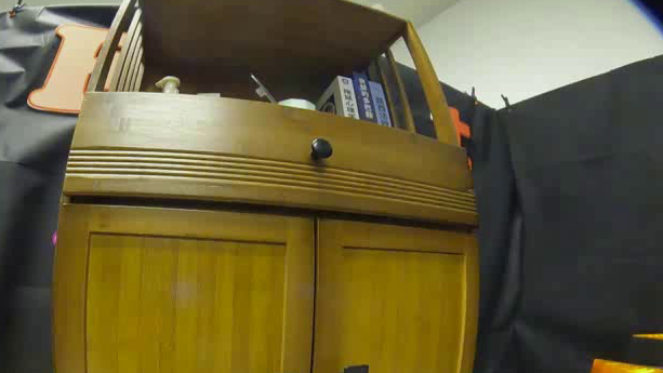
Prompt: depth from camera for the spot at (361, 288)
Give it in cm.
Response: The spot at (361, 288) is at a depth of 38.7cm.

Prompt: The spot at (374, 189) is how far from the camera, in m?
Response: In this image, the depth of the spot at (374, 189) is roughly 0.432m.

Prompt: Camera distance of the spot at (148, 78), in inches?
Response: In camera coordinates, the spot at (148, 78) has a depth of 29.6in.

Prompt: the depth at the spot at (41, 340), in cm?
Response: The camera is separated from the spot at (41, 340) by 43.1cm.

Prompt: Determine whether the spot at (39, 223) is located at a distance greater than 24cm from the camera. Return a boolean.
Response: True

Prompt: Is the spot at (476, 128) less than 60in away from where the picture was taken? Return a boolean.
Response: True

